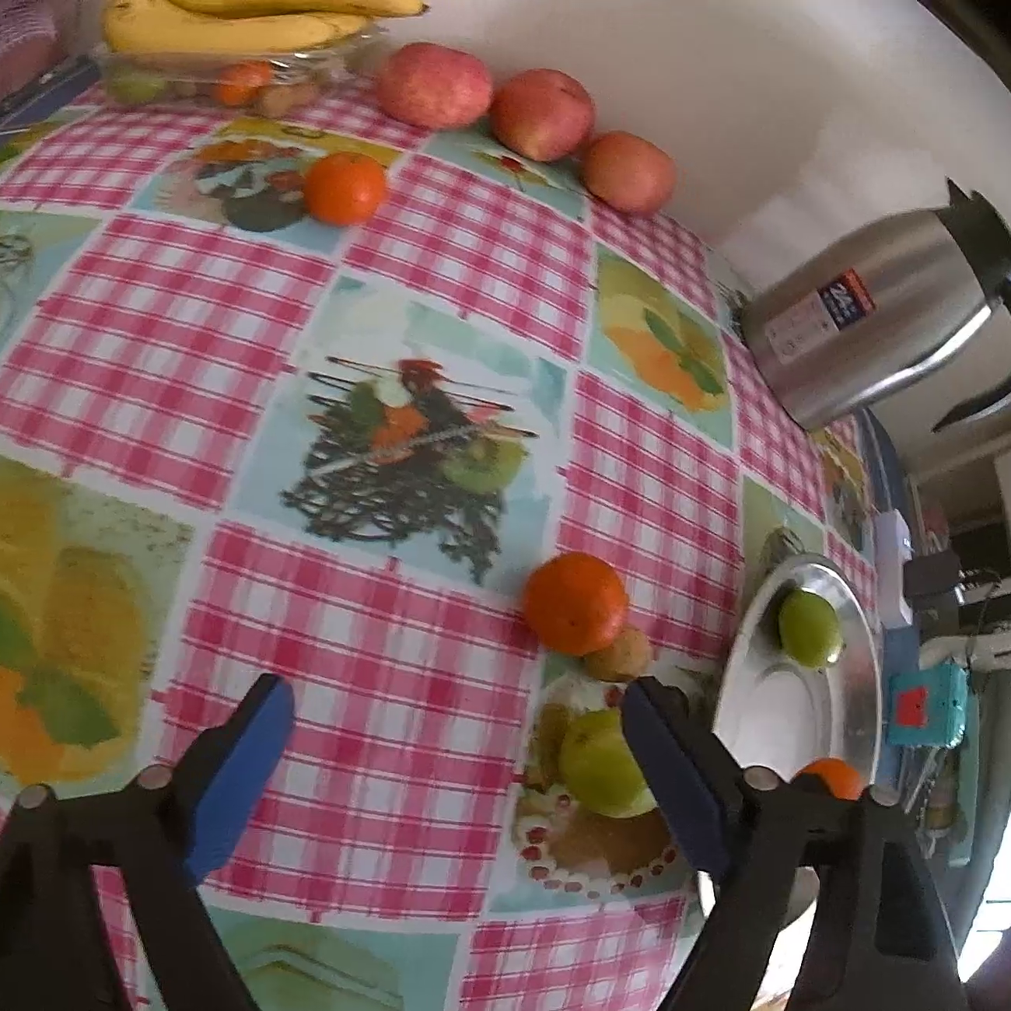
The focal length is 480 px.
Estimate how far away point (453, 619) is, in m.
0.164
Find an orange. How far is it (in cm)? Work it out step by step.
Position in the image: (573, 598)
Endpoints: (553, 558), (598, 650)
Size in pixels = √((598 − 553)² + (650 − 558)²) = 102 px
Physical size ≈ 3.5 cm
Depth = focal length × physical size ÷ size in pixels = 480 × 3.5 ÷ 102 = 16.5 cm
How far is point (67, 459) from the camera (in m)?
0.123
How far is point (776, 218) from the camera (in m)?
0.278
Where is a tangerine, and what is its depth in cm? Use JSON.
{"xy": [837, 774], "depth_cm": 11.5}
